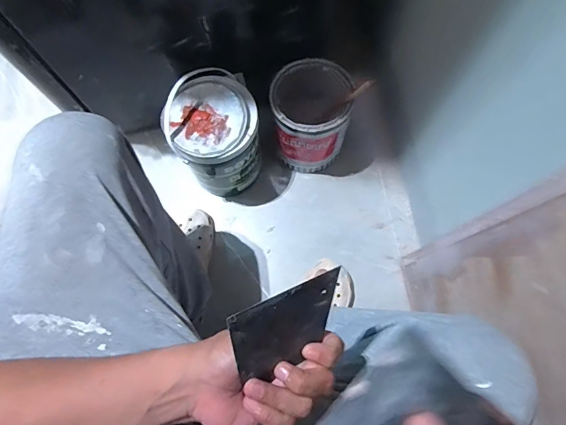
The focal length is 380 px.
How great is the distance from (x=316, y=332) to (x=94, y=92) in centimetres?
63.3

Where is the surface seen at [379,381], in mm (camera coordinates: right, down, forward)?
(55, 96, 221)

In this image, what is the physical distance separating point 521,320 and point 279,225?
1.677 feet

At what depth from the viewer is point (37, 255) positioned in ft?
1.256

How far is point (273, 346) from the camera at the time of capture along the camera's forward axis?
298 millimetres

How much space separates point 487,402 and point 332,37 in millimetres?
781

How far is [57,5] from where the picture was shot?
56.5cm

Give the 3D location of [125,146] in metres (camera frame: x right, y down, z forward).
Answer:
(-0.183, -0.076, 0.436)

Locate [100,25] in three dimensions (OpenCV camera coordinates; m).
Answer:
(-0.307, -0.315, 0.634)

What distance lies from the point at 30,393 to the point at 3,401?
18 mm

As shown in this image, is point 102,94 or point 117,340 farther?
point 102,94

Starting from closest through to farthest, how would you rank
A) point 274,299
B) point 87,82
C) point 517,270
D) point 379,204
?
point 274,299 → point 517,270 → point 87,82 → point 379,204

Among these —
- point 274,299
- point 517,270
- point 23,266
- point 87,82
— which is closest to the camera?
point 274,299

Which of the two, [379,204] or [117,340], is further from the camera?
[379,204]

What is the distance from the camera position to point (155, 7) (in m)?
0.675

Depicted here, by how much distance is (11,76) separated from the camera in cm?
91.9

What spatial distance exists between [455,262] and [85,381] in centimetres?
50.9

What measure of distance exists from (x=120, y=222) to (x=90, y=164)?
67 mm

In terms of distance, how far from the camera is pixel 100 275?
39.3cm

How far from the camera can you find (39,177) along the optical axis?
0.379 metres

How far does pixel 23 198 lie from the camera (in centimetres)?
38.1

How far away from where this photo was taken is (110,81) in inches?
28.12

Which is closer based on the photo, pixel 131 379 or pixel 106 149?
pixel 131 379
